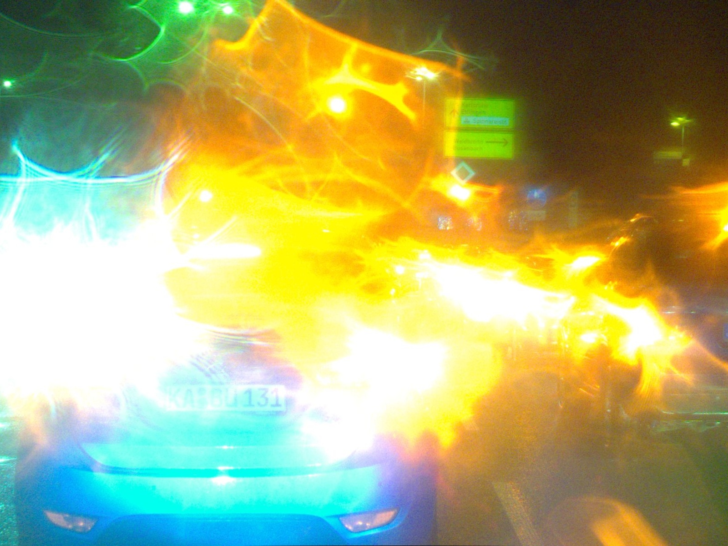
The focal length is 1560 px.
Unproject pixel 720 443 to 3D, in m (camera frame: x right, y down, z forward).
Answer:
(2.33, 1.11, 10.18)

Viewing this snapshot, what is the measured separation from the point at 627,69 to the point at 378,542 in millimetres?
45240

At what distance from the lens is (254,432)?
20.0ft

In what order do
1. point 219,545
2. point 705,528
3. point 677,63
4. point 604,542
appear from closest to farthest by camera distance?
point 219,545 → point 604,542 → point 705,528 → point 677,63

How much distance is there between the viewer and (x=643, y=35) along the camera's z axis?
49.3m

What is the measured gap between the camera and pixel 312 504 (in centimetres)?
603

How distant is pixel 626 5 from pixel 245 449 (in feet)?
148

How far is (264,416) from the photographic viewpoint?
6069 millimetres

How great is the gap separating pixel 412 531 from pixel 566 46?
45.0m

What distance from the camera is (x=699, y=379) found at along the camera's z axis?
33.4 ft

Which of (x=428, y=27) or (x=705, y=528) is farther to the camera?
(x=428, y=27)

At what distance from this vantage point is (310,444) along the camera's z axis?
6091 mm

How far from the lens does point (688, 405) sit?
1022 centimetres

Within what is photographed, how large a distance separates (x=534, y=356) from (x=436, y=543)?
13200mm

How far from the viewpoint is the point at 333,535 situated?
6.09 m

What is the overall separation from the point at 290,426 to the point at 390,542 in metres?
0.59

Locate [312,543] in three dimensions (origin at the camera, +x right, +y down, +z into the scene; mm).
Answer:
(-198, 1030, 5991)

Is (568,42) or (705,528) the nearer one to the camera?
(705,528)

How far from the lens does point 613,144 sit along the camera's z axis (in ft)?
152

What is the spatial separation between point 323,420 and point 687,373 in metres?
4.68

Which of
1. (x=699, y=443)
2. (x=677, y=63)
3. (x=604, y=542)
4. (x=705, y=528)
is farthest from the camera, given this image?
(x=677, y=63)

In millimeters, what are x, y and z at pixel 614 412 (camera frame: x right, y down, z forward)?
(1780, 983, 11091)
